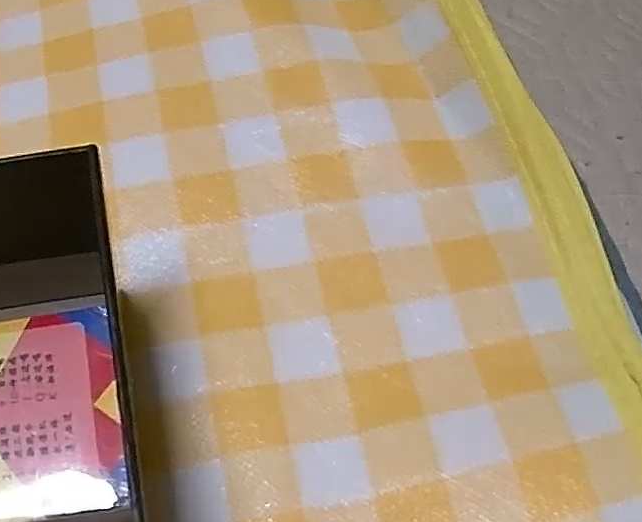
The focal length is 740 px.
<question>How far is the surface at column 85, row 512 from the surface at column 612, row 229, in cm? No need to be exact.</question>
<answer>Around 23 cm, point to point.</answer>
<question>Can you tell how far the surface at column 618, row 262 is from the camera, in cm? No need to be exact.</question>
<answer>I'd say 26 cm.</answer>
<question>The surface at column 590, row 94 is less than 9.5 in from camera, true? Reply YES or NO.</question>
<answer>NO</answer>
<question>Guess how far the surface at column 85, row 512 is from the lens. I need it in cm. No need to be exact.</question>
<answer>Estimated at 17 cm.</answer>
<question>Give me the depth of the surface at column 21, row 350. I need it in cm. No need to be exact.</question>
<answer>It's about 19 cm away.</answer>
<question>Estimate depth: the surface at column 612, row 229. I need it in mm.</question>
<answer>290 mm or so.</answer>
